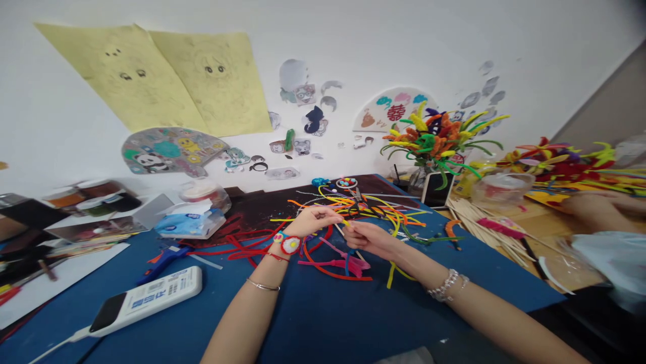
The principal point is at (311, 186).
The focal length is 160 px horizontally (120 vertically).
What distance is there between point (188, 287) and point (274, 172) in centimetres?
48.5

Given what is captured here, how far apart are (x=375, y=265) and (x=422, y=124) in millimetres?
437

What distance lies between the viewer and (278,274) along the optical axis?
0.266 metres

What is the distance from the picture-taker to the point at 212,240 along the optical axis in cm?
44.2

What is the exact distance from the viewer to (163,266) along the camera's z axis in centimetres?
36.7

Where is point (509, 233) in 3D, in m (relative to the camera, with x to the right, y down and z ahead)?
(0.517, 0.162, 0.416)

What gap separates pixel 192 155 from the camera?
54.4 cm

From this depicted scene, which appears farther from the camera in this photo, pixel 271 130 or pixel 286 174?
pixel 286 174

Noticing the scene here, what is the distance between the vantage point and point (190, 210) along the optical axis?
17.76 inches

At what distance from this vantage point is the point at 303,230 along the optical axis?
1.005 feet

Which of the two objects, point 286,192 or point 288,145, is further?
point 286,192

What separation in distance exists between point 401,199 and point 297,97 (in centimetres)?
55.1

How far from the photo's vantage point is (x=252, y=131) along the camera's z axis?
0.535 metres

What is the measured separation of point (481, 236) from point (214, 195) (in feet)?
2.523

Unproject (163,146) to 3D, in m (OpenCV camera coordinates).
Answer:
(-0.472, -0.168, 0.510)

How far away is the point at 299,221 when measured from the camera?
315 millimetres

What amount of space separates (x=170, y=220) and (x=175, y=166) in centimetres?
26.8

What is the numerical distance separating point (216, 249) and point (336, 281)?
0.307 metres

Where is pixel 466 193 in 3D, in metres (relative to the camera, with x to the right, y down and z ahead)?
(0.578, 0.036, 0.595)

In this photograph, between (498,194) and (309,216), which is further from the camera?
(498,194)

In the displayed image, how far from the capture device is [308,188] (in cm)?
66.4
